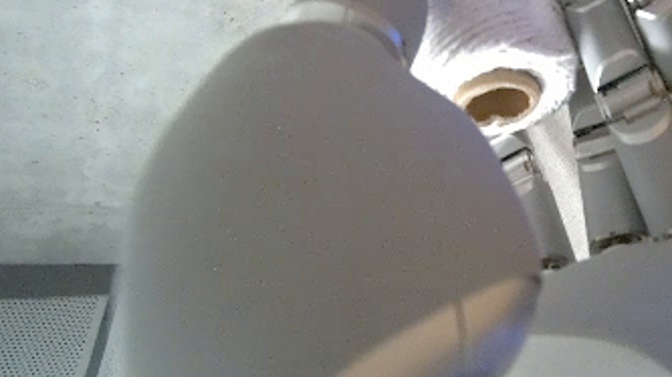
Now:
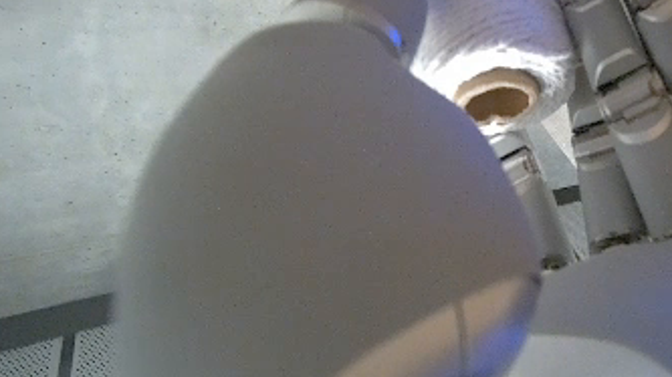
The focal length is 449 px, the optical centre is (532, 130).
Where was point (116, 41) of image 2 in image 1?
[129, 14]
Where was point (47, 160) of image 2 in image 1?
[25, 113]
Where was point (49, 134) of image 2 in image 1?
[35, 87]
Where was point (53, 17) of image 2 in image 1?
out of view
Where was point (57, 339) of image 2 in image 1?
out of view
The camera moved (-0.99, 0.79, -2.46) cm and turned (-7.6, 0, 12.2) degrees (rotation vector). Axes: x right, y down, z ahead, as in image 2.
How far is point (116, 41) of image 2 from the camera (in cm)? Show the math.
Match in image 1: (129, 14)
Lens distortion: small, but non-square pixels can throw off triangulation
Depth by eye ≈ 82.2 cm
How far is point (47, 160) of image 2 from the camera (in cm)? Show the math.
Match in image 1: (25, 113)
Lens distortion: small
Corrected for the turn = (25, 113) rotated by (7.6, 0, -12.2) degrees = (28, 161)
Disparity in x = 28 − 47 = -19 px
Pixels from centre = 28 − 532 = -504 px
Depth = (focal length × move right − pixels from centre × move ahead) / disparity = (449 × (-0.99) − (-504) × (-2.46)) / (-19) = (-444.51 − 1239.84) / (-19) = -1684.35 / (-19) = 88.6 cm
